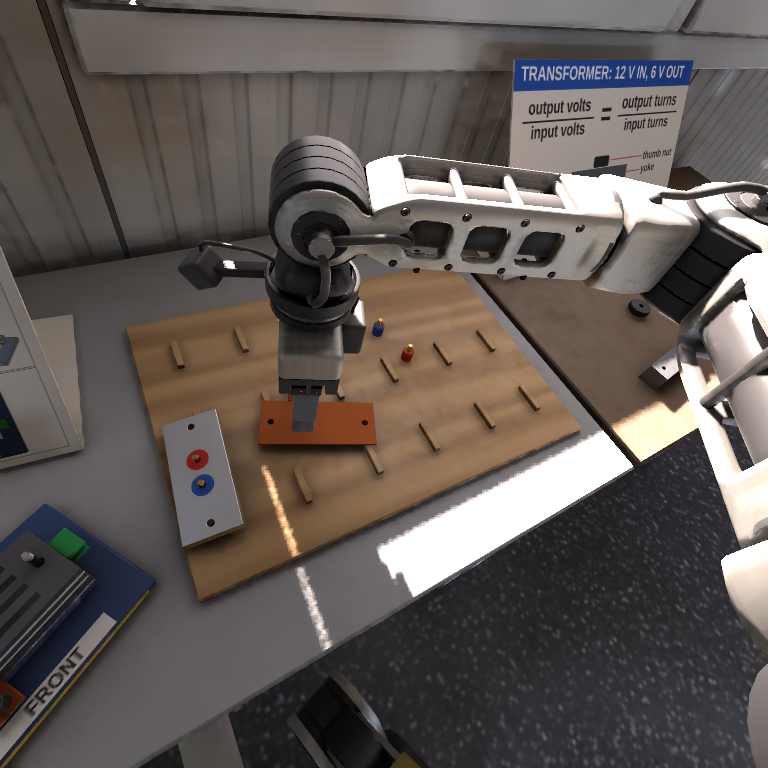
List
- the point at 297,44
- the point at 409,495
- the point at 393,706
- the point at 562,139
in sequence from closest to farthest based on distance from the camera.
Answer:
the point at 409,495
the point at 297,44
the point at 562,139
the point at 393,706

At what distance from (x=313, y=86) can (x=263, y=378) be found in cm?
39.1

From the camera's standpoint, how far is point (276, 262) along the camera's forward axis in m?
0.312

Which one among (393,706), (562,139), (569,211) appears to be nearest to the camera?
(569,211)

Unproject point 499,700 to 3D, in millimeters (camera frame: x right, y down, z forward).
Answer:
(272, 745, 1051)

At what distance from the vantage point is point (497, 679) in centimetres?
107.5

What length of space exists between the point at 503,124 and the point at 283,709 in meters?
1.255

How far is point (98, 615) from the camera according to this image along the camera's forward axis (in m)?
0.369

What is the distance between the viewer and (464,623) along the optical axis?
1.132 metres

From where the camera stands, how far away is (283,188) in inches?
9.78

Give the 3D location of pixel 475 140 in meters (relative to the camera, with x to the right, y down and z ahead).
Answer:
(0.163, -0.433, 0.793)

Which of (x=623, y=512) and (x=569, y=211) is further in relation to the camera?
(x=623, y=512)

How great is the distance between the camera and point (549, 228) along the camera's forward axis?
0.926 feet

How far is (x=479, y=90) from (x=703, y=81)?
634 mm

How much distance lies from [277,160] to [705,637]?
5.202ft

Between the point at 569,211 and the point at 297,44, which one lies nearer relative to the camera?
the point at 569,211

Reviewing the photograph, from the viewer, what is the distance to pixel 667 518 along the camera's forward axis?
1.425m

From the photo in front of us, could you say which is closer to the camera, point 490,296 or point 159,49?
point 159,49

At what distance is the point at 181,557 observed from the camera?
1.373 ft

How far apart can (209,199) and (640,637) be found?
144.2cm

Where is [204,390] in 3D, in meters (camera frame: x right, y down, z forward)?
(-0.207, 0.007, 0.515)

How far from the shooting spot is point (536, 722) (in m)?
1.040

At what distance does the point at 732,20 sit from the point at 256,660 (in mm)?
1264
